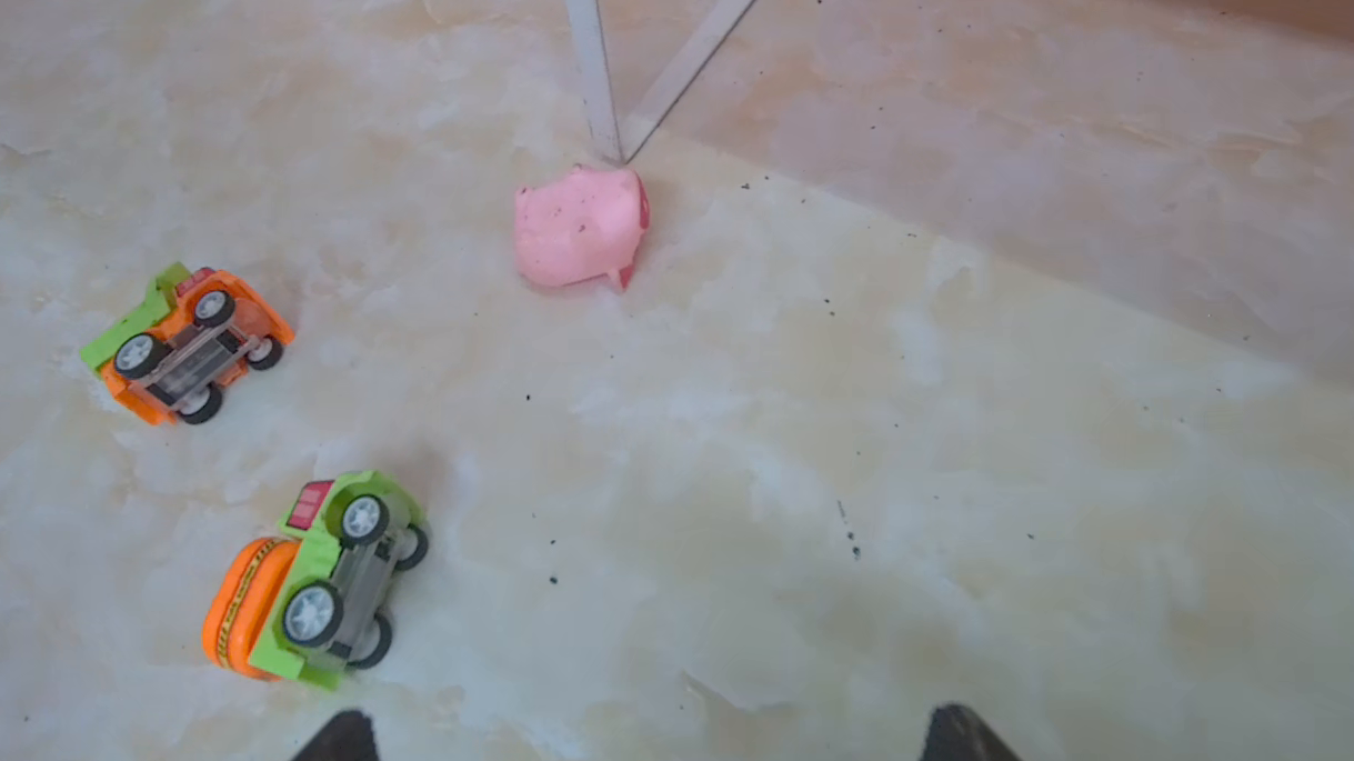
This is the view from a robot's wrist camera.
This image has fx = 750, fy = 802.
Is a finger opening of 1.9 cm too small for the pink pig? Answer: Yes
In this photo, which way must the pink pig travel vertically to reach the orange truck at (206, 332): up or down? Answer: Down
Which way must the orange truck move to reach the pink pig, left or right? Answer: Right
